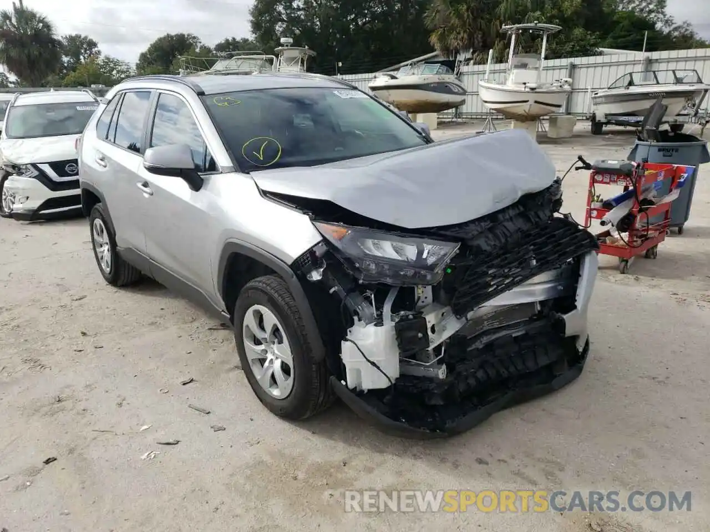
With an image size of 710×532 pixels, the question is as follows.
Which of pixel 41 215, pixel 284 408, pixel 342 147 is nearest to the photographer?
pixel 284 408

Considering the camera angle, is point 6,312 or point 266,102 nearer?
point 266,102

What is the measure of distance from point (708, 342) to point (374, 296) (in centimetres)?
270

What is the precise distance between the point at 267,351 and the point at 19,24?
47968mm

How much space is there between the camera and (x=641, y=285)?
5109 mm

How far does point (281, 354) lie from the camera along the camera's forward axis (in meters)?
2.98

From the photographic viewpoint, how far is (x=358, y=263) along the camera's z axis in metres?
2.51

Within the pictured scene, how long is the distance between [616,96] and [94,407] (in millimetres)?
16855

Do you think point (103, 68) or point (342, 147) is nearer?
point (342, 147)

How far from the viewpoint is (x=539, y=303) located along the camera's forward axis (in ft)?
10.7

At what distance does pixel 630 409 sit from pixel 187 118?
3.18m

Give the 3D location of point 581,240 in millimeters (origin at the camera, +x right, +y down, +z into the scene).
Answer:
(1283, -143, 3262)

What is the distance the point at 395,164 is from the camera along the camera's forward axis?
2977 millimetres

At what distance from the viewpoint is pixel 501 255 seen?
2.92 meters

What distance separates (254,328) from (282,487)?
0.86m

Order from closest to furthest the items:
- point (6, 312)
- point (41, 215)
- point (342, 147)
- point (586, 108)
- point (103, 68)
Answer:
point (342, 147), point (6, 312), point (41, 215), point (586, 108), point (103, 68)

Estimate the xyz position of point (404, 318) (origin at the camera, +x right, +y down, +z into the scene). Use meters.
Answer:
(0.22, 0.23, 2.54)

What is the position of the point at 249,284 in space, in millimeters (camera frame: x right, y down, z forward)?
(-564, 99, 3072)

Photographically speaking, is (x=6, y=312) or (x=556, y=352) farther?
(x=6, y=312)

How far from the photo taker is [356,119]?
4066mm

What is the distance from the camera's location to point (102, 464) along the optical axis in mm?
2904

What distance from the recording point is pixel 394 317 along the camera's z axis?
2.55 metres

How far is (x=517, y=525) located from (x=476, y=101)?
23.8 meters
